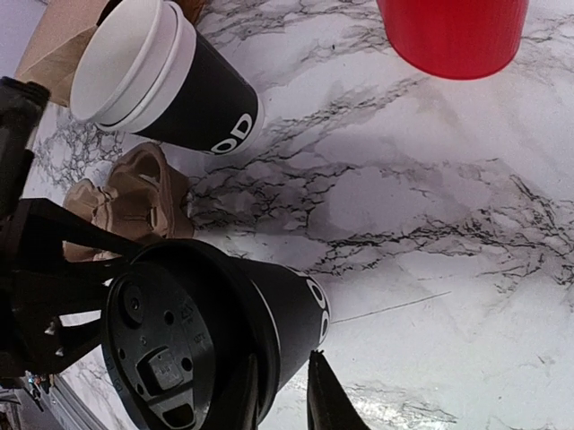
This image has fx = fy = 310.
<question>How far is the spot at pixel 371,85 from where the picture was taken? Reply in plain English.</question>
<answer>The distance between the lens and the spot at pixel 371,85 is 20.0 cm.</answer>
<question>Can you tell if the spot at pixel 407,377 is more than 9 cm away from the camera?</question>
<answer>Yes.</answer>
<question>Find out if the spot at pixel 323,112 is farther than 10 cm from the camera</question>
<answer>Yes.</answer>
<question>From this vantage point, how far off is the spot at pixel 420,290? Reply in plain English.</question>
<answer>Seen from the camera, the spot at pixel 420,290 lies at a depth of 16.9 cm.</answer>
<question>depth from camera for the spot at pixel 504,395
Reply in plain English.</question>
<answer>The spot at pixel 504,395 appears at a camera distance of 13.1 cm.</answer>
